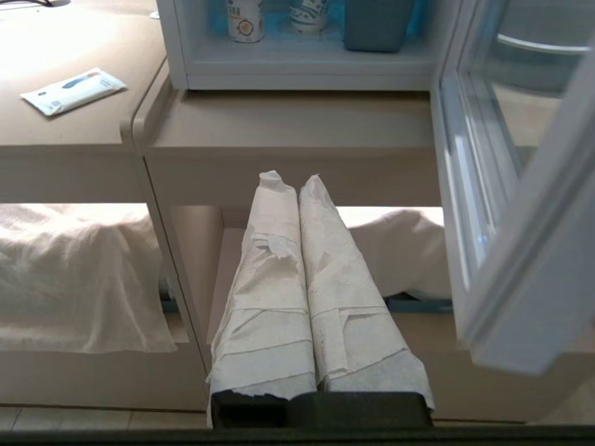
Q1. Compared with the surface at (x=119, y=25), is the surface at (x=84, y=165) farther from the camera?
1) No
2) Yes
A1. 1

Q2. How far apart, point to point, are the surface at (x=234, y=59) and the surface at (x=88, y=126)?
1) 48 mm
2) 129 mm
3) 211 mm
4) 79 mm
A2. 3

Q3. What depth would a depth sensor at the camera report for the surface at (x=531, y=355)?
1) 254 mm
2) 150 mm
A3. 1

Q4. I'm wondering how far the surface at (x=119, y=25) is from the surface at (x=36, y=250).
1) 801 mm
2) 486 mm
A4. 2

Q5. Where along the depth axis is the surface at (x=88, y=126), counting from the camera?
1) 1352 mm
2) 502 mm
3) 306 mm
4) 824 mm
A5. 2

